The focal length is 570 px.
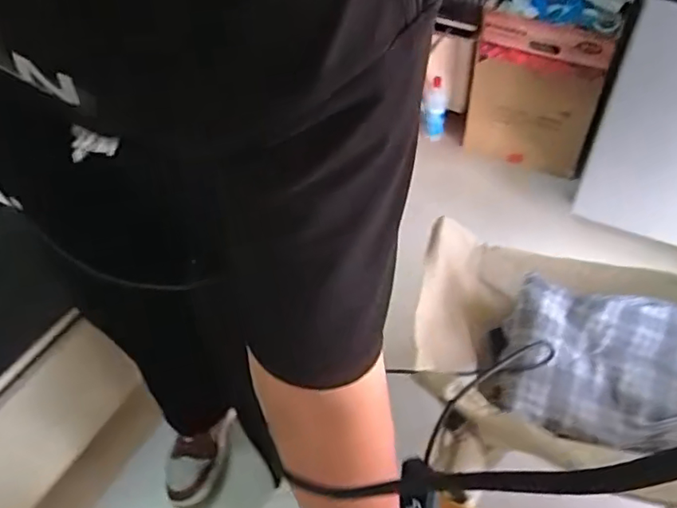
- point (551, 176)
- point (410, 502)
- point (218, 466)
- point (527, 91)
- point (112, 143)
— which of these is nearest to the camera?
point (410, 502)

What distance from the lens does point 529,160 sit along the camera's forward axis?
1.791 metres

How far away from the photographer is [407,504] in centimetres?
43.9

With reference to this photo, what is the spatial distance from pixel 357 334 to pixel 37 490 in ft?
3.556

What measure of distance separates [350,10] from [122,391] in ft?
3.897

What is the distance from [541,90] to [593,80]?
0.450 feet

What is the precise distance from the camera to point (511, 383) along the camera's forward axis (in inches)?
33.43

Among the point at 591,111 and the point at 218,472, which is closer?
the point at 218,472

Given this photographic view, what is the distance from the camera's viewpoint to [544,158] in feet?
5.747

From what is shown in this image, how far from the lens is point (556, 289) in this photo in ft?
2.953

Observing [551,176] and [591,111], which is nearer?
[591,111]

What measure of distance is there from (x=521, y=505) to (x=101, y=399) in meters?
0.843

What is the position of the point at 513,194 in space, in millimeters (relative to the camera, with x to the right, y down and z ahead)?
(590, -202, 1857)

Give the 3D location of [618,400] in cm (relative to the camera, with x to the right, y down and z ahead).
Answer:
(43.0, 22.5, 82.1)

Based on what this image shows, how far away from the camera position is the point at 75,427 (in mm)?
1166

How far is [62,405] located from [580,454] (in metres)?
0.946

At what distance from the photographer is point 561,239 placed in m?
1.711

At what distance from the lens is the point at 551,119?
1.661 m

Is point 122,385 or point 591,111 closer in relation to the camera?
point 122,385

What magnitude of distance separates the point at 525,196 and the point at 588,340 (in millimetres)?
1020

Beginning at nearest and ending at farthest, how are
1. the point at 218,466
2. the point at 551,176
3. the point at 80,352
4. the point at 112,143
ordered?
the point at 112,143, the point at 80,352, the point at 218,466, the point at 551,176

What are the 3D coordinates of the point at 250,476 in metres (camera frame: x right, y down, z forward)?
(-0.165, 0.431, 1.120)

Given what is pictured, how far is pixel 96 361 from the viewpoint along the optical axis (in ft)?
3.663
